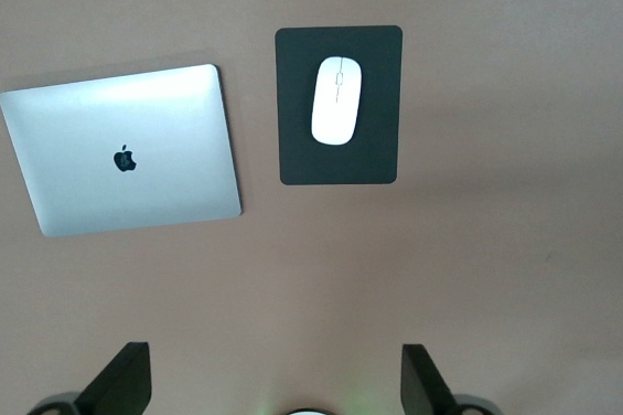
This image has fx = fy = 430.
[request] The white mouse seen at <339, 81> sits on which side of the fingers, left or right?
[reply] right
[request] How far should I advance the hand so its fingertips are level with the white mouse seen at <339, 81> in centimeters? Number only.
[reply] 39.5
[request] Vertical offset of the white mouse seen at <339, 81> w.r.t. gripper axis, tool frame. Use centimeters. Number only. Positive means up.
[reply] 18.5
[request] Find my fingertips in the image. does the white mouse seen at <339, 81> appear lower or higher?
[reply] higher
